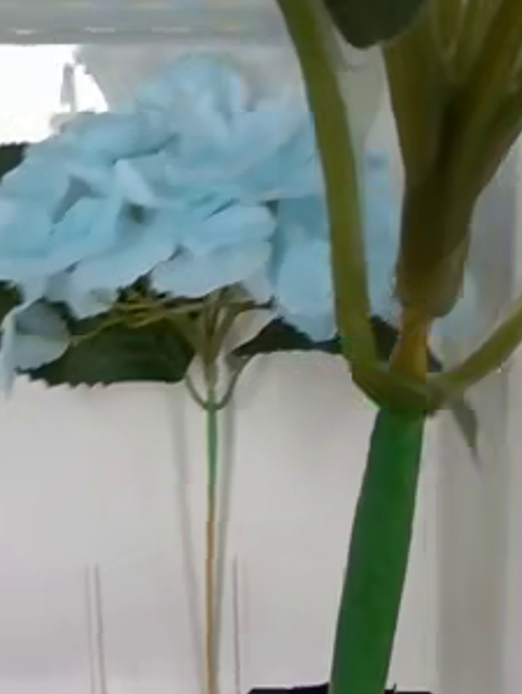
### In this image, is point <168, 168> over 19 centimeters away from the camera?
Yes

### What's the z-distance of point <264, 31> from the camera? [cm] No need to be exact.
33 centimeters

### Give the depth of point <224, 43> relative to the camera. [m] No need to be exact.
0.34 meters

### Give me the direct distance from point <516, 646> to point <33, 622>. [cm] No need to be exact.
20 centimeters

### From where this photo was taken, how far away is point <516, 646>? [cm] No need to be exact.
36 centimeters

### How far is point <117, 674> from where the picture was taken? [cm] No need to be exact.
40 centimeters

